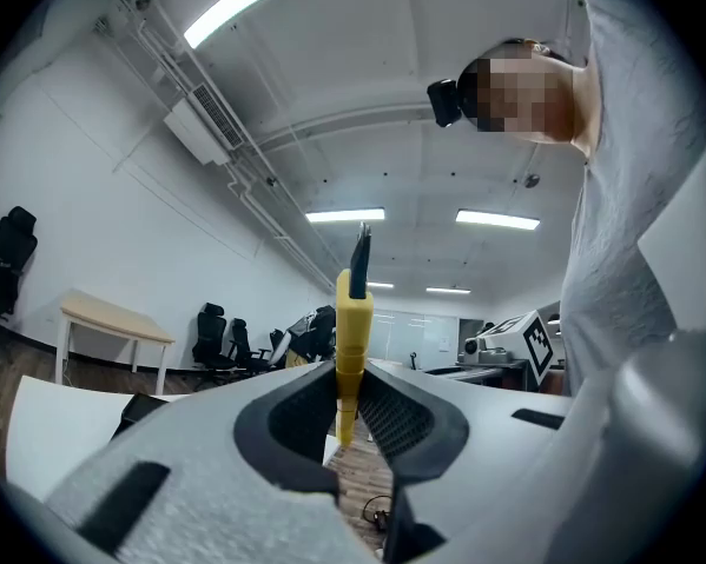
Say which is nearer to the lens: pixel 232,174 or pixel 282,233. Pixel 232,174.
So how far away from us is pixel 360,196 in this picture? 9.5 feet.
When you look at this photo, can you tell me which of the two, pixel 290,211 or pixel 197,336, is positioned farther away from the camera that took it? Pixel 290,211.
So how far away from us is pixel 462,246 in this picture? 11.9 feet.
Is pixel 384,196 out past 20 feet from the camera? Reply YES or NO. NO.
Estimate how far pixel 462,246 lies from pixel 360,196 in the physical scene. 8.4 feet.
